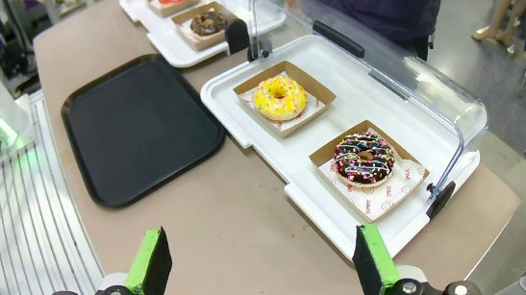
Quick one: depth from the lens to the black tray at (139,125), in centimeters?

Approximately 62.0 cm

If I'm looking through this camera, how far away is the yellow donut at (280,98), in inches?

Approximately 24.5 in

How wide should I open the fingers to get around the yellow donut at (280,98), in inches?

Approximately 3.7 in

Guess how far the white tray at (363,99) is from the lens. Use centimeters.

Approximately 64.3 cm

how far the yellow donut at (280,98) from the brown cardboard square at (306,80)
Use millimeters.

Approximately 68 mm

